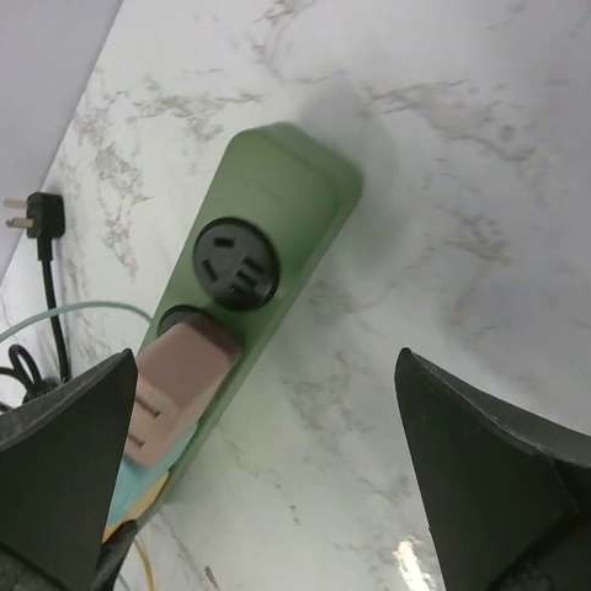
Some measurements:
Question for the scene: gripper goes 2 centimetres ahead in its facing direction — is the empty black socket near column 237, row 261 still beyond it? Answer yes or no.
Yes.

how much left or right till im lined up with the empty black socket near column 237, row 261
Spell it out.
One centimetre to the left.

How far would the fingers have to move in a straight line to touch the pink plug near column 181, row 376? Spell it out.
Four centimetres.

